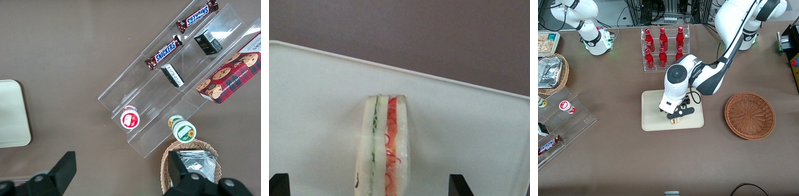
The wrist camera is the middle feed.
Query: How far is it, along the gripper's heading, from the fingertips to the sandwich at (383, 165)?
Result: 12.2 cm
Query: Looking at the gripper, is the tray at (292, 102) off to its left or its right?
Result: Left
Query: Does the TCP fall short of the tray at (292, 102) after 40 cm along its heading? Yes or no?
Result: No
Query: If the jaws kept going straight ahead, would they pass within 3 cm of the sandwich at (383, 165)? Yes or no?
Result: No
